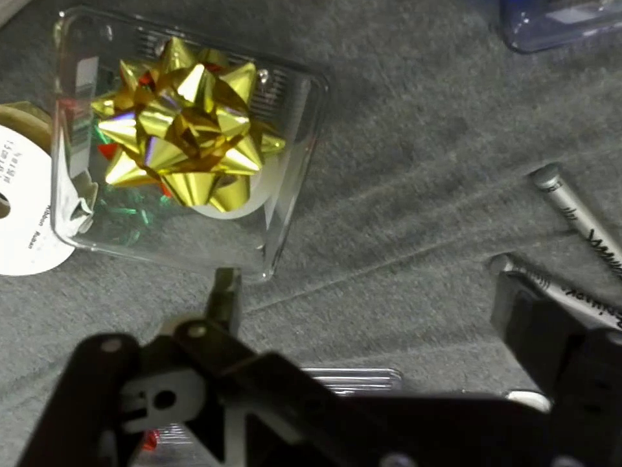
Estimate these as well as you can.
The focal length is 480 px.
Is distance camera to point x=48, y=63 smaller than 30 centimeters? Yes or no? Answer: yes
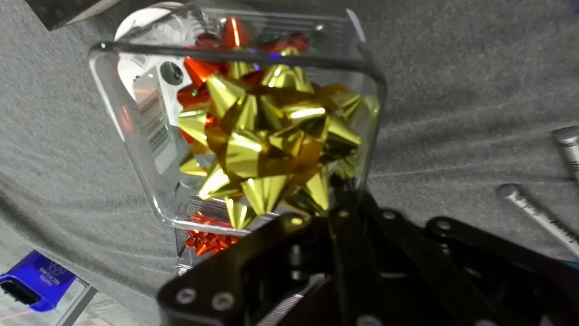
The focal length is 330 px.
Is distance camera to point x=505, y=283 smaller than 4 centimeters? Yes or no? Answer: no
